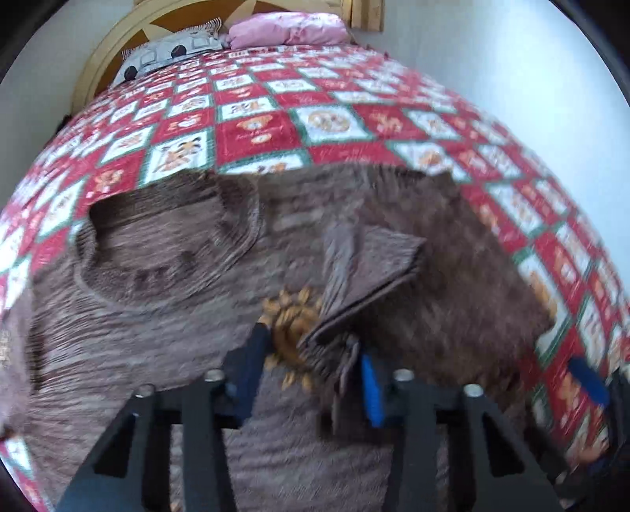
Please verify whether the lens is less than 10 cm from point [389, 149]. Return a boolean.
false
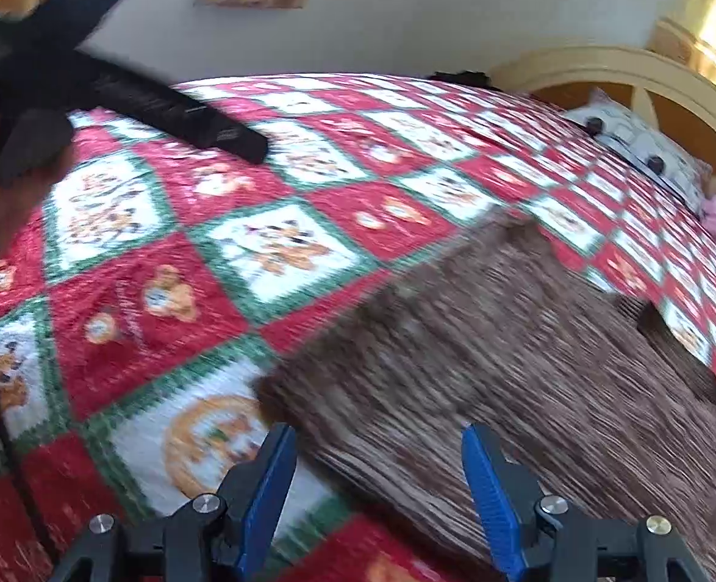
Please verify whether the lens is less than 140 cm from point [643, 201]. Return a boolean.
true
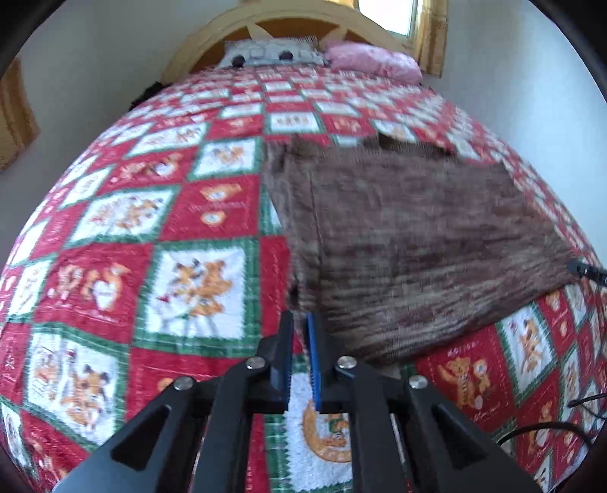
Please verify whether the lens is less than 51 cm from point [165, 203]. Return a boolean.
true
